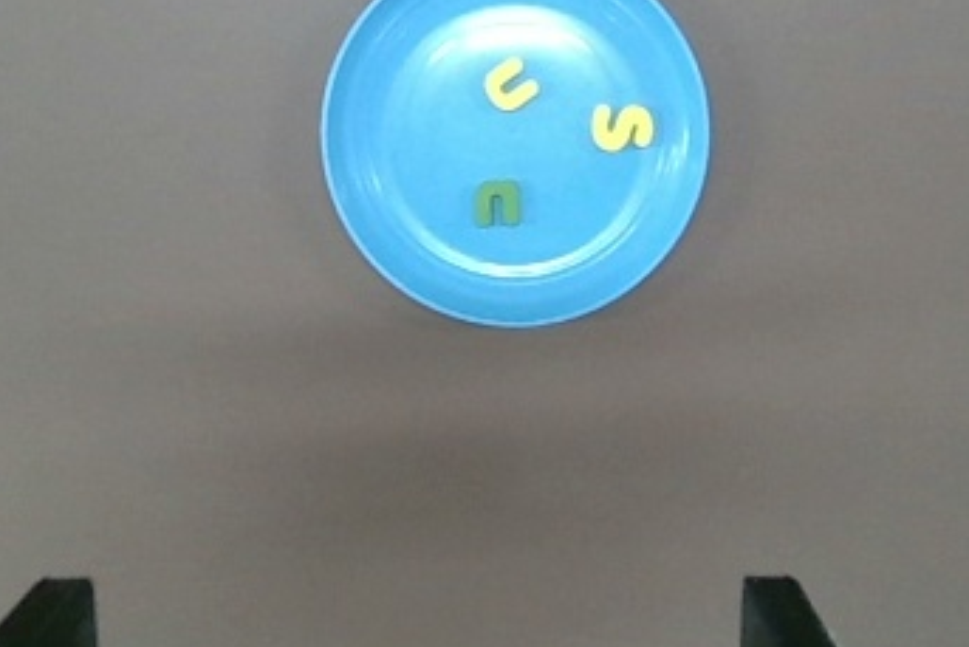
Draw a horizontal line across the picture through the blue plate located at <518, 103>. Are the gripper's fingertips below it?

Yes.

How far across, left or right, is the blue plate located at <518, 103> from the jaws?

It comes to 0.9 in to the right.

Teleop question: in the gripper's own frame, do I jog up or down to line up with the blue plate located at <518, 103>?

It's up in the gripper's frame.

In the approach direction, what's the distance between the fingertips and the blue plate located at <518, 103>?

16.4 in in the pointing direction.

